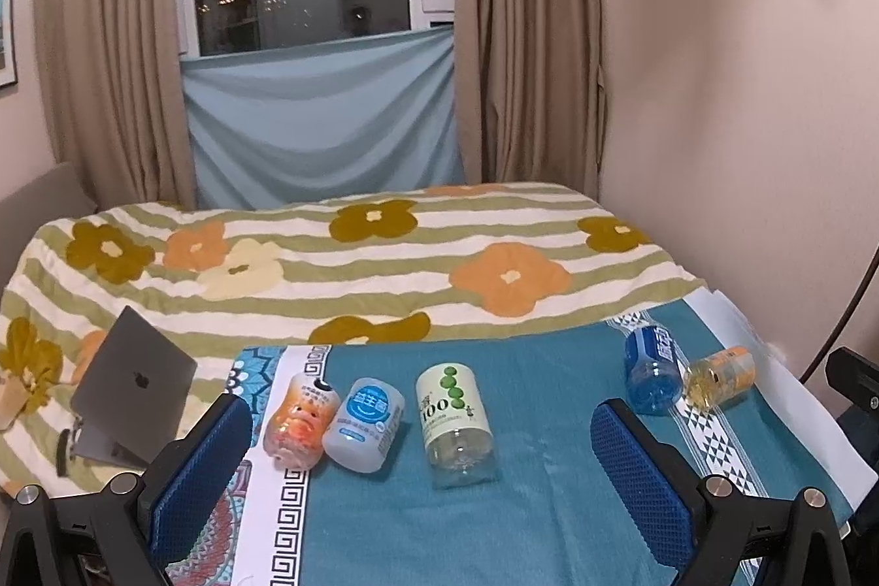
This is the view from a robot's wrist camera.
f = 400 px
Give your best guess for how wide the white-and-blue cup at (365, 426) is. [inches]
2.3 inches
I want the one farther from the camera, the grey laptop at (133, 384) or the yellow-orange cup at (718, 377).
the grey laptop
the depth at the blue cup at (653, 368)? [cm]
36.7 centimeters
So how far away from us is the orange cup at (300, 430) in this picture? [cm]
33.7 centimeters
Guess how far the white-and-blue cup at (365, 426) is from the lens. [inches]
13.2 inches
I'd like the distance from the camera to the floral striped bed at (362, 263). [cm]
101.7 centimeters
